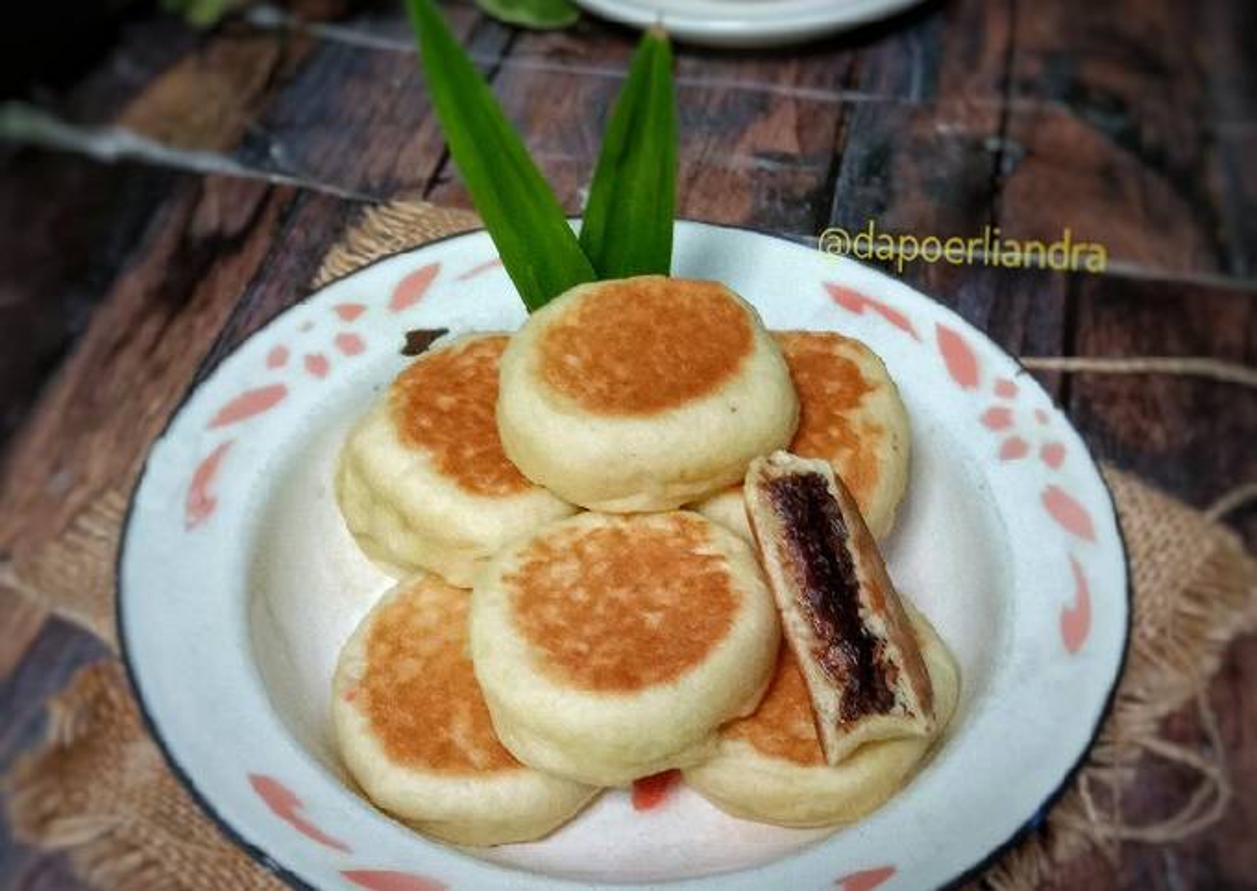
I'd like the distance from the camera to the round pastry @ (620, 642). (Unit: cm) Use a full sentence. The camera is separated from the round pastry @ (620, 642) by 41.1 centimeters.
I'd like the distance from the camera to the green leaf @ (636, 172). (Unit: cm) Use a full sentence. The camera is separated from the green leaf @ (636, 172) by 47.6 centimeters.
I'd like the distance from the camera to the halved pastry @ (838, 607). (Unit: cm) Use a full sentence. The camera is separated from the halved pastry @ (838, 607) by 42.3 centimeters.
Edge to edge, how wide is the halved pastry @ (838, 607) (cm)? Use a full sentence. To fit around the halved pastry @ (838, 607), the fingers should spread 2.5 centimeters.
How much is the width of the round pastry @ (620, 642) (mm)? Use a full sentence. The width of the round pastry @ (620, 642) is 65 millimeters.
